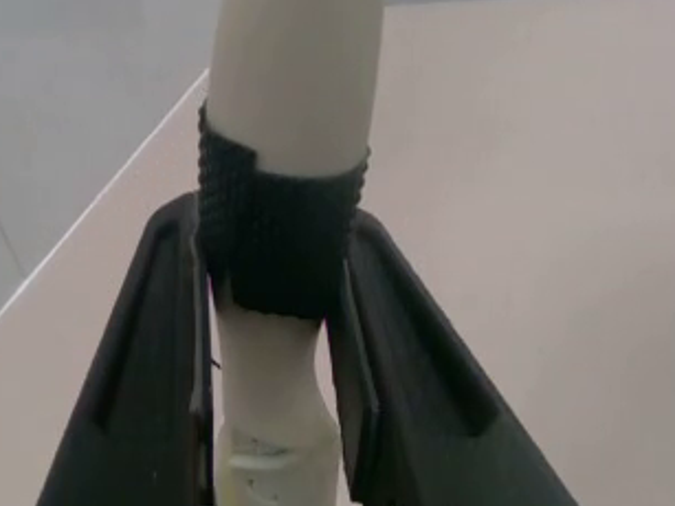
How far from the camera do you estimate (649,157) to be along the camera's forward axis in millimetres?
678

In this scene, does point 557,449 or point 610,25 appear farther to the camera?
point 610,25

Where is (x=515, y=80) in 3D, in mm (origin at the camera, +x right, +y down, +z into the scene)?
(186, -187, 814)

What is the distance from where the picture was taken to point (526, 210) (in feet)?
2.058

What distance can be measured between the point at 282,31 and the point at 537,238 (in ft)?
1.791

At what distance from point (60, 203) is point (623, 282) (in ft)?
1.559

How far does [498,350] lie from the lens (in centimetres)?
50.1

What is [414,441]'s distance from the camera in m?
0.073

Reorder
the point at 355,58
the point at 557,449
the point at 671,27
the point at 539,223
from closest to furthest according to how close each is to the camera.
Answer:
the point at 355,58, the point at 557,449, the point at 539,223, the point at 671,27

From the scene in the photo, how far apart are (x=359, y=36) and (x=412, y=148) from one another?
2.143ft

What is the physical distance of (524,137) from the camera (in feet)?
2.361

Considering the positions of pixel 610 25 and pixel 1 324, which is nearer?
pixel 1 324

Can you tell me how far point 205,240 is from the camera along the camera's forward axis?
0.308 feet

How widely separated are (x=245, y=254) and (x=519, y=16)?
93.8cm

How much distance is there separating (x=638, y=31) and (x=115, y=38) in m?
0.587

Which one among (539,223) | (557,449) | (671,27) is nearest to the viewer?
(557,449)

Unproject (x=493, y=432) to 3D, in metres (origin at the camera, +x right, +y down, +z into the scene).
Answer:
(0.015, 0.018, 0.075)

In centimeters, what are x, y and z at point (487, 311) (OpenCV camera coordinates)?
(10.2, 4.2, 53.2)

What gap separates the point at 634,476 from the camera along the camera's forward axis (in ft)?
1.388

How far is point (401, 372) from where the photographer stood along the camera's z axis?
8.0 centimetres

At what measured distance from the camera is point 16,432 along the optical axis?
0.462 metres

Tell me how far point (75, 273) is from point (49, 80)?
17.7cm
